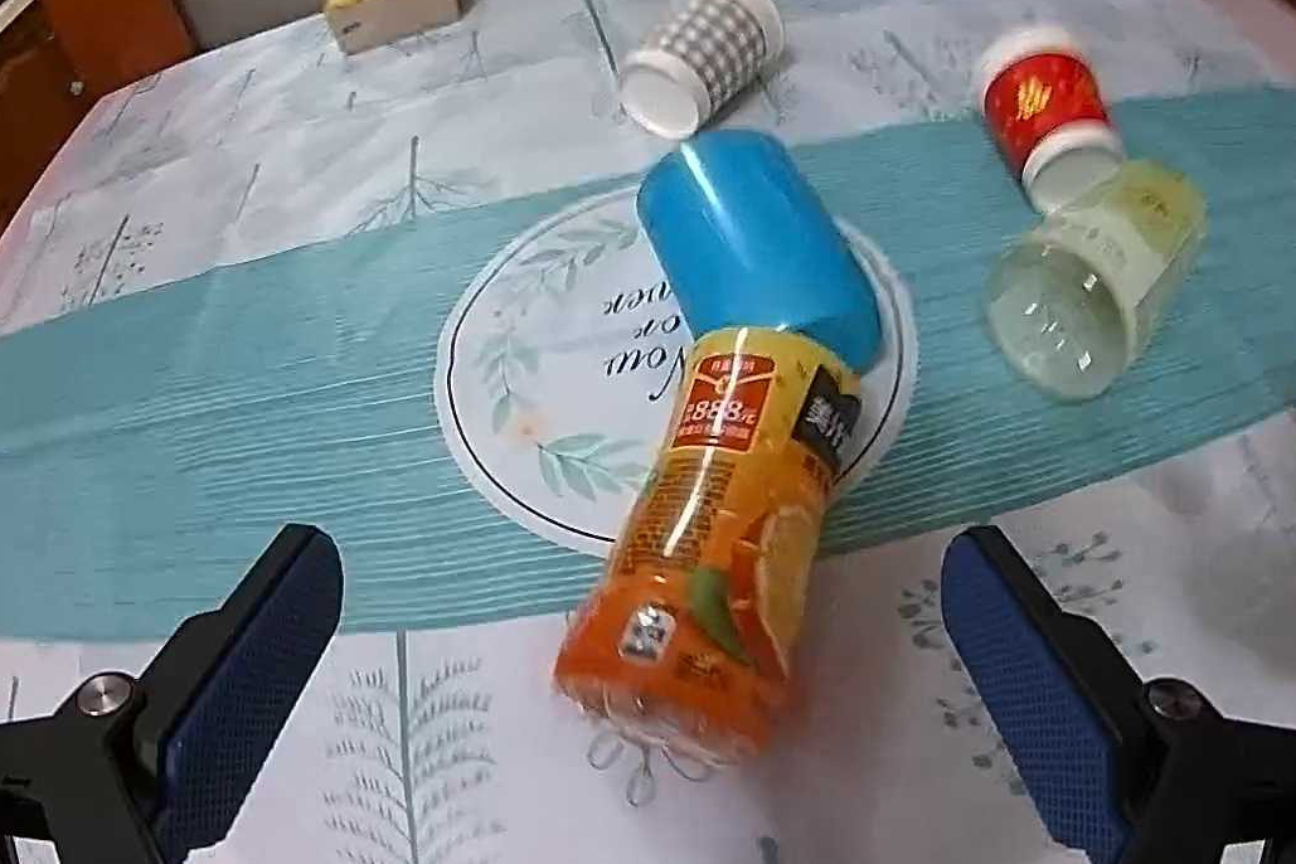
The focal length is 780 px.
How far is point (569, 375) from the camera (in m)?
0.317
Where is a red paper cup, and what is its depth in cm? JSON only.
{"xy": [1043, 111], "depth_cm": 31.6}
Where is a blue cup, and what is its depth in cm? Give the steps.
Pixel: (753, 256)
Endpoints: (681, 314), (835, 222)
Apparent span = sqrt((835 - 681)^2 + (314 - 222)^2) = 179 px
Actual span: about 6.8 cm
Distance = focal length * actual span / apparent span = 780 * 6.8 / 179 = 29.6 cm
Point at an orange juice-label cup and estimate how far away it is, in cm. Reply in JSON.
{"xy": [703, 539], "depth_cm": 19.8}
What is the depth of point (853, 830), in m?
0.186
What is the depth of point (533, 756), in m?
0.217
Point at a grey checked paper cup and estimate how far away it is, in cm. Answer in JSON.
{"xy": [703, 48], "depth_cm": 38.6}
